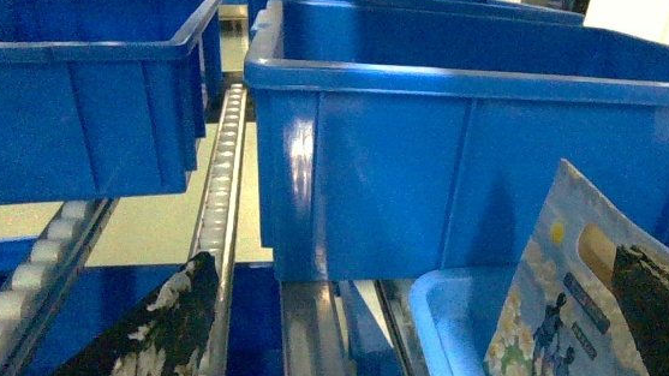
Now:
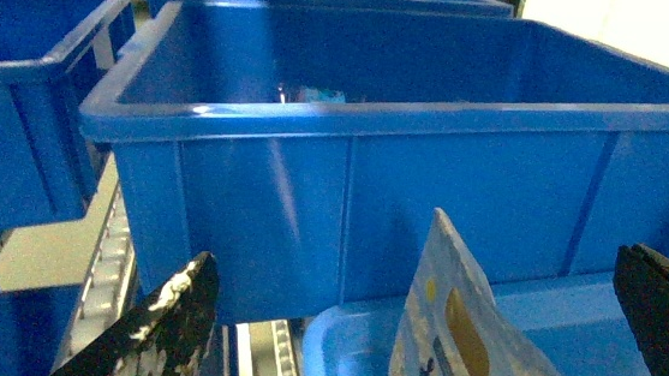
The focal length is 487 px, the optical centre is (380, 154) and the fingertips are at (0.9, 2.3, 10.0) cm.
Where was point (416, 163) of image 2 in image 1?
[525, 130]
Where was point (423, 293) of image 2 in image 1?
[547, 239]
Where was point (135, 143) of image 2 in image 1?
[286, 91]
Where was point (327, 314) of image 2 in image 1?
[429, 276]
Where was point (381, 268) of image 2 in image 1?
[482, 234]
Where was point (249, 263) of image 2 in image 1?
[365, 217]
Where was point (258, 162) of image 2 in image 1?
[388, 117]
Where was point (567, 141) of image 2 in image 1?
[667, 117]
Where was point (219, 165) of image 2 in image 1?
[353, 117]
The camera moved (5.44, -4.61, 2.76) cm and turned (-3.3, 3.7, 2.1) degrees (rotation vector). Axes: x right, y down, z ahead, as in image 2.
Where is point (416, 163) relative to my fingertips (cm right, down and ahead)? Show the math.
Match in image 1: (525, 130)
Lens distortion: small
Without the rotation = (525, 130) rotated by (3.3, -3.7, -2.1) degrees = (490, 98)
Parallax in x = 490 − 416 = 74 px
Pixels from centre = 490 − 380 = 110 px
Depth = (focal length × move right − pixels from centre × move ahead) ÷ parallax = (487 × 5.44 − 110 × 2.76) ÷ 74 = (2649.28 − 303.6) ÷ 74 = 2345.68 ÷ 74 = 31.7 cm
Right of the camera = (x − centre x) × depth ÷ focal length = (416 − 380) × 31.7 ÷ 487 = 2.3 cm
Down from the camera = (y − centre y) × depth ÷ focal length = (163 − 154) × 31.7 ÷ 487 = 0.6 cm
From the fingertips = (right, down, depth) − fingertips = (2.3, 0.6, 31.7) − (0.9, 2.3, 10.0) = (1.4, -1.7, 21.7) cm
Between the fingers? no
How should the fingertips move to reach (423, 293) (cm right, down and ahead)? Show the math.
Match in image 1: (547, 239)
Lens distortion: small
Without the rotation = (547, 239) rotated by (3.3, -3.7, -2.1) degrees = (514, 204)
Parallax in x = 514 − 423 = 91 px
Pixels from centre = 514 − 380 = 134 px
Depth = (focal length × move right − pixels from centre × move ahead) ÷ parallax = (487 × 5.44 − 134 × 2.76) ÷ 91 = (2649.28 − 369.84) ÷ 91 = 2279.44 ÷ 91 = 25.0 cm
Right of the camera = (x − centre x) × depth ÷ focal length = (423 − 380) × 25.0 ÷ 487 = 2.2 cm
Down from the camera = (y − centre y) × depth ÷ focal length = (293 − 154) × 25.0 ÷ 487 = 7.1 cm
From the fingertips = (right, down, depth) − fingertips = (2.2, 7.1, 25.0) − (0.9, 2.3, 10.0) = (1.3, 4.8, 15.0) cm
Between the fingers? no
